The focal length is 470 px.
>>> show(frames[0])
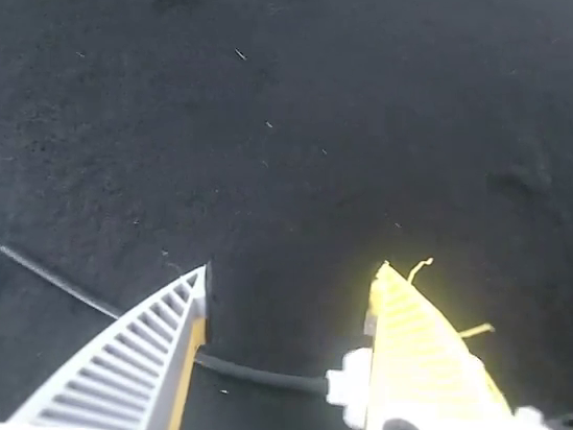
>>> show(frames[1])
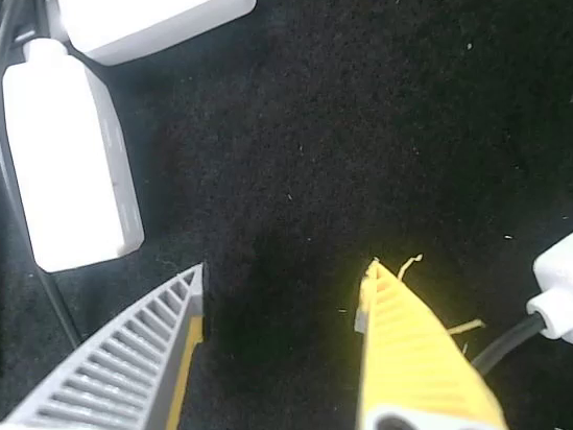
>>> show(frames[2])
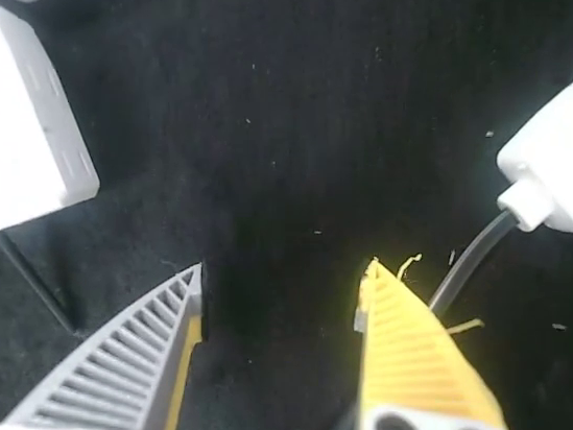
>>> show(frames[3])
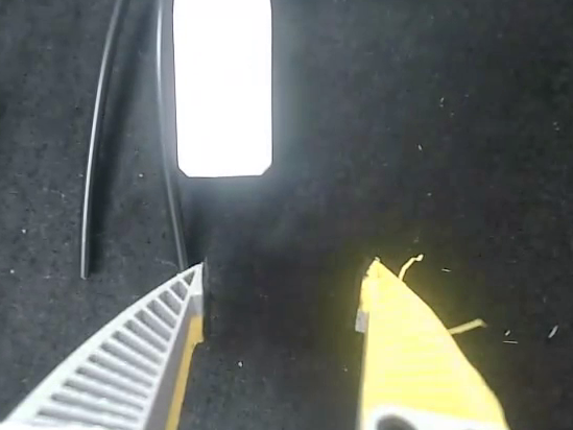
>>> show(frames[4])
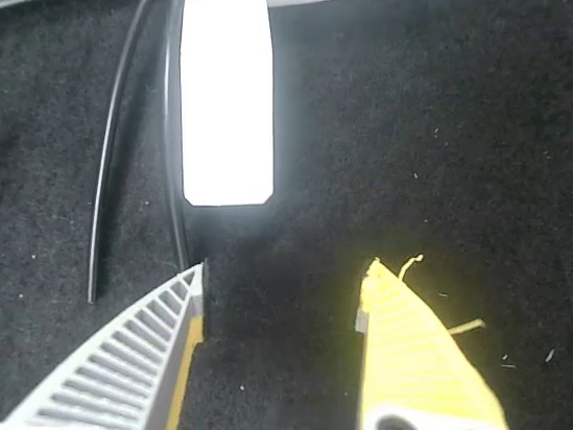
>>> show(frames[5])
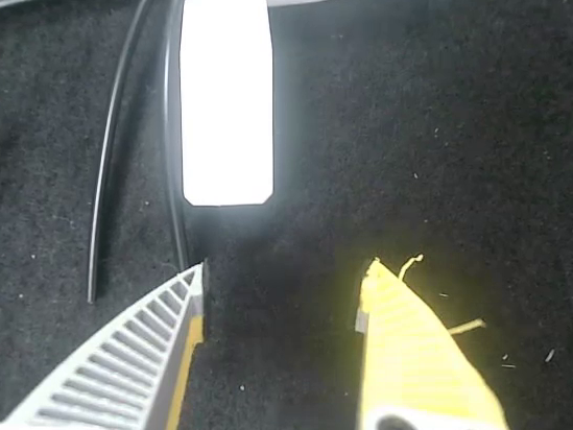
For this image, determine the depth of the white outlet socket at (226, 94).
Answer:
108 mm
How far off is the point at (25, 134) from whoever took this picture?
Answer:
134 mm
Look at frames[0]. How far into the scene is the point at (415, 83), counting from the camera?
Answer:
263 mm
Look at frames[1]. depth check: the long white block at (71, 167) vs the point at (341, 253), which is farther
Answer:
the point at (341, 253)
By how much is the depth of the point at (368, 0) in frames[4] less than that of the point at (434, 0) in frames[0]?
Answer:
159 mm
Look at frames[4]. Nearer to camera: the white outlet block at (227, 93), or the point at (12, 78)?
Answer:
the white outlet block at (227, 93)
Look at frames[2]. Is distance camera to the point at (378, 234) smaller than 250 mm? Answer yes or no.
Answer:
yes
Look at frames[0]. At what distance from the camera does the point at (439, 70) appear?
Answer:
272 mm
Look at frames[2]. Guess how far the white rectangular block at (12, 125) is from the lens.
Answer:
99 mm
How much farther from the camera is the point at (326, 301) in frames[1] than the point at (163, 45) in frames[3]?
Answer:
38 mm
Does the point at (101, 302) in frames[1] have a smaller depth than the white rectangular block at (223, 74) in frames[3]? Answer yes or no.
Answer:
no
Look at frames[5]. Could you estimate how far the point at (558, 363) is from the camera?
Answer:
150 mm
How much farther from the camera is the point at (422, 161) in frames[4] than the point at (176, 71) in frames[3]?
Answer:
39 mm
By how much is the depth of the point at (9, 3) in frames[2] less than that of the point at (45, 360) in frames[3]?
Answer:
23 mm
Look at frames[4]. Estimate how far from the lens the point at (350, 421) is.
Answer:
147 mm
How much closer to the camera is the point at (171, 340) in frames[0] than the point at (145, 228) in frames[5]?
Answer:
43 mm
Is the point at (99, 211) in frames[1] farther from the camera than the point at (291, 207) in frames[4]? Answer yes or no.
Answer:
no
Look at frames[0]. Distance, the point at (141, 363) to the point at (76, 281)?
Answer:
104 mm
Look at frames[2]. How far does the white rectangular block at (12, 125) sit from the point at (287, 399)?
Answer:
103 mm
